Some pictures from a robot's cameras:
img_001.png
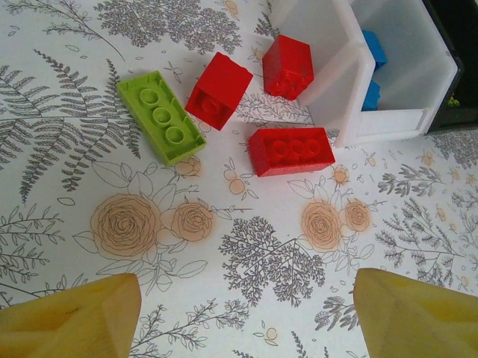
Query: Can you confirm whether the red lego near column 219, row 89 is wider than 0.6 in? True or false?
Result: True
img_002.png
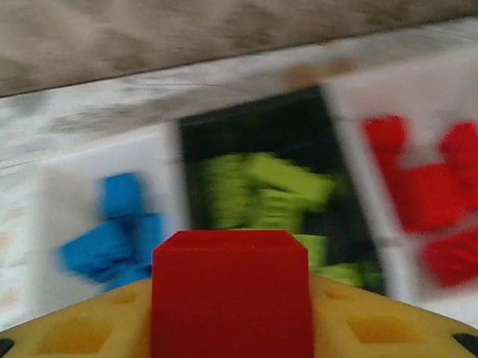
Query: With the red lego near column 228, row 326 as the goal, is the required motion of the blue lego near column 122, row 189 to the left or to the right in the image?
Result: right
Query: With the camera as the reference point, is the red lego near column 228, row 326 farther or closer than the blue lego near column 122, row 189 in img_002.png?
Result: closer
